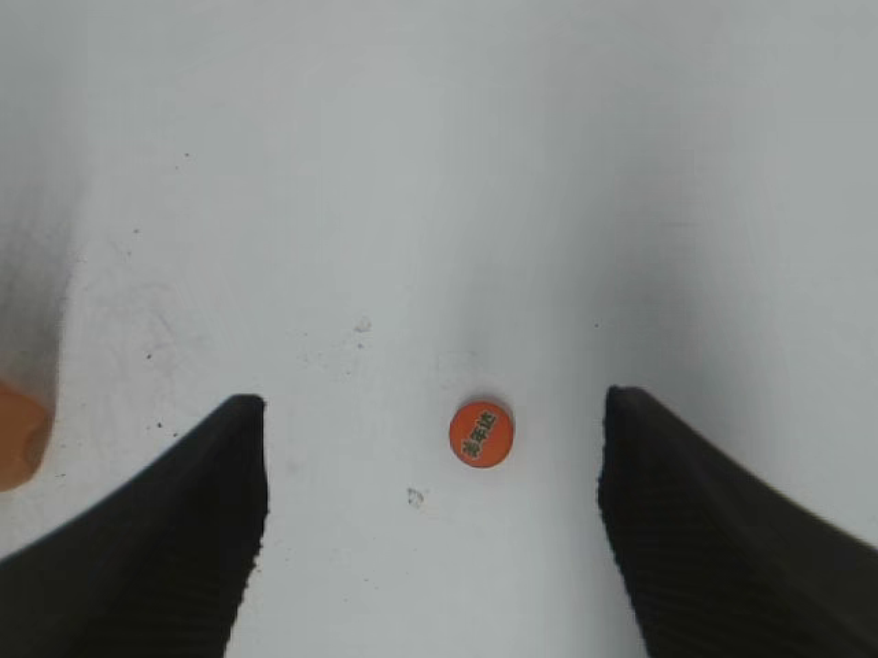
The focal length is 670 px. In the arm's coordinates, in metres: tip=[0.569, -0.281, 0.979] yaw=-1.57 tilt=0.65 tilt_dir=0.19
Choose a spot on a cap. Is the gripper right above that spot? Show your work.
Cap: at (479, 431)
Where the gripper would land: (487, 444)
Offset right in the image: about -0.003 m
Offset up in the image: about 0.006 m
Image right, in the arm's axes = (cos(yaw), sin(yaw)) = (cos(-1.57), sin(-1.57)) = (0.001, -1.000)
Image up, in the arm's axes = (-sin(yaw), cos(yaw)) = (1.000, 0.001)
Move = offset right * image right + offset up * image up = -0.003 * (0.001, -1.000) + 0.006 * (1.000, 0.001) = (0.006, 0.003) m
Target = tip + move = (0.569, -0.281) + (0.006, 0.003) = (0.575, -0.278) m
Distance to move = sqrt(0.006^2 + 0.003^2) = 0.007 m
Lined up (within 0.02 m)? 0.007 < 0.02, so yes
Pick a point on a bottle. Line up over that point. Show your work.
Bottle: at (21, 436)
Where the gripper would land: (487, 444)
Offset right in the image: about -0.221 m
Offset up in the image: about 0.006 m
Image right, in the arm's axes = (cos(yaw), sin(yaw)) = (cos(-1.57), sin(-1.57)) = (0.001, -1.000)
Image up, in the arm's axes = (-sin(yaw), cos(yaw)) = (1.000, 0.001)
Move = offset right * image right + offset up * image up = -0.221 * (0.001, -1.000) + 0.006 * (1.000, 0.001) = (0.006, 0.221) m
Target = tip + move = (0.569, -0.281) + (0.006, 0.221) = (0.575, -0.060) m
Distance to move = sqrt(0.006^2 + 0.221^2) = 0.221 m
Lined up before the move (within 0.02 m)? 0.221 >= 0.02, so no
